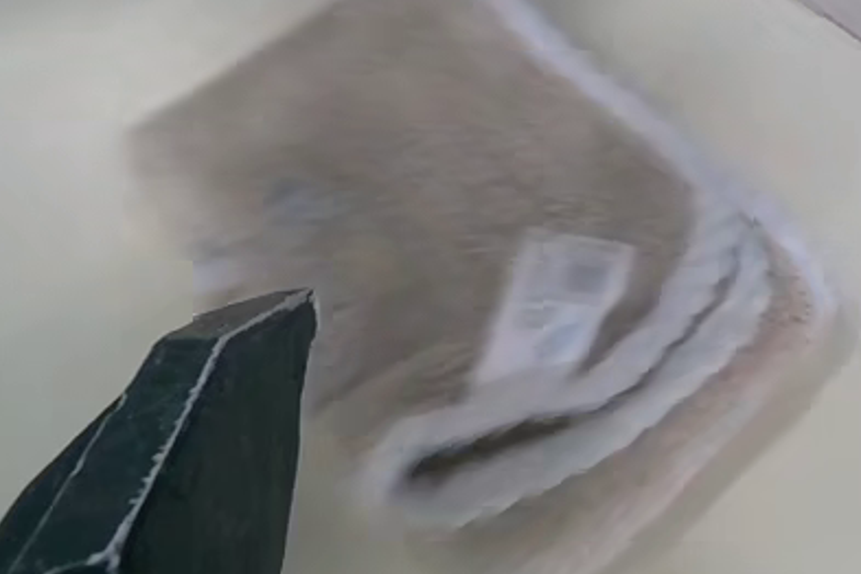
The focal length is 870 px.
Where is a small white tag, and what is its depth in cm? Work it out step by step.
Location: (566, 290)
Edge pixels: (536, 372), (583, 237)
Size in pixels = √((583 - 536)² + (372 - 237)²) = 143 px
True size ≈ 3.7 cm
Distance = focal length · true size / size in pixels = 870 · 3.7 / 143 = 22.5 cm
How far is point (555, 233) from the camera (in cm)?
22.5
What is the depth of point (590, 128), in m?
0.246
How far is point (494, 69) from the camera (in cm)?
25.4
